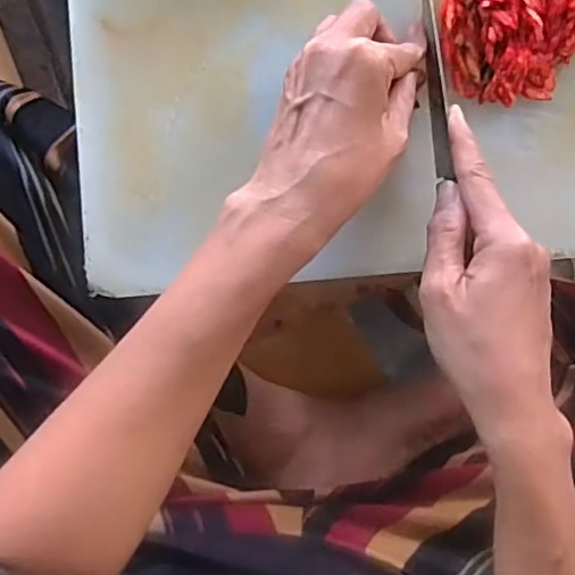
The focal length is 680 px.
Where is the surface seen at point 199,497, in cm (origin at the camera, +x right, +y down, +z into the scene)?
(-5.4, 13.1, 45.7)

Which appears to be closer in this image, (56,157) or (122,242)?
(122,242)

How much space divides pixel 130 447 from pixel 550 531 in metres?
0.191

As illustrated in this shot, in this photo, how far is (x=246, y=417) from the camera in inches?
19.90

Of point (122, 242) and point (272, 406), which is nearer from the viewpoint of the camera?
point (122, 242)

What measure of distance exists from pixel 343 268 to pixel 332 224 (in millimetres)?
80

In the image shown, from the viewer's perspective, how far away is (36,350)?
1.405ft

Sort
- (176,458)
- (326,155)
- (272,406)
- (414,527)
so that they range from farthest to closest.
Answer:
1. (272,406)
2. (414,527)
3. (176,458)
4. (326,155)

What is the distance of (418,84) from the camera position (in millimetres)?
363

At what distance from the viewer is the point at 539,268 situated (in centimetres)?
31.6

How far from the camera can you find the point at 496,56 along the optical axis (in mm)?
362

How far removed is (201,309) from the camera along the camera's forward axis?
12.16 inches

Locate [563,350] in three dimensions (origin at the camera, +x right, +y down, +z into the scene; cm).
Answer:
(24.2, 5.4, 58.1)

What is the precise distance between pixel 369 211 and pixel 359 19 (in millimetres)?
107

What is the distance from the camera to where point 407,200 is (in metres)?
0.379

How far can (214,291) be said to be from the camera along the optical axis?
1.013 feet

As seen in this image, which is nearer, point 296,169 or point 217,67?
point 296,169

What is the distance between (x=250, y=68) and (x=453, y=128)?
0.120 meters

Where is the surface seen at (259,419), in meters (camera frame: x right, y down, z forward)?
(-0.018, 0.093, 0.509)

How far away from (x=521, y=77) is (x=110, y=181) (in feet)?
0.781

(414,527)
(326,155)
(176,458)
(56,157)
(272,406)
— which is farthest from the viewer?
(272,406)

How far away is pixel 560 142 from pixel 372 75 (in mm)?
147

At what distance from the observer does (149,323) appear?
320 millimetres
